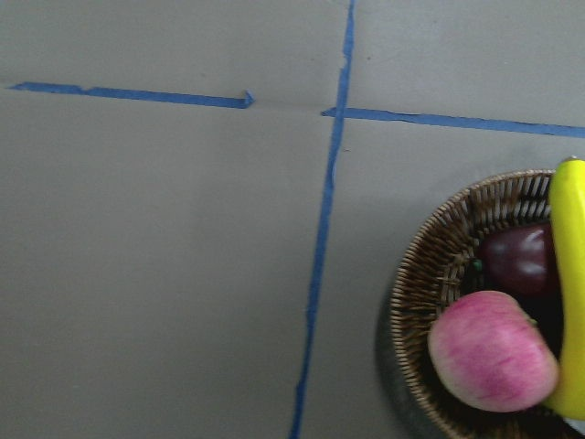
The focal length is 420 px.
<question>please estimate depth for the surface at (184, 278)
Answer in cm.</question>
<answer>39.7</answer>
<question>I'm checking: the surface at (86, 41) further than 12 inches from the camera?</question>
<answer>Yes.</answer>
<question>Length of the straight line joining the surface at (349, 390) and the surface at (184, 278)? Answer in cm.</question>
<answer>18.0</answer>
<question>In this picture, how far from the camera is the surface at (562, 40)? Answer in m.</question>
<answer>0.398</answer>
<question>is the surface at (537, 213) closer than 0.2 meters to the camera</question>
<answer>No.</answer>
